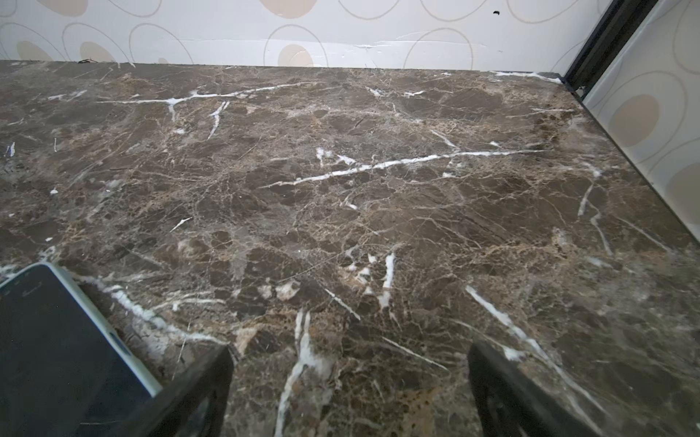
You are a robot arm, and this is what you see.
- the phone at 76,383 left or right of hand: left
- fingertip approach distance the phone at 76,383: 0.9 inches
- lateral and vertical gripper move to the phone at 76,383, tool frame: 5.9 inches left, then 2.0 inches down
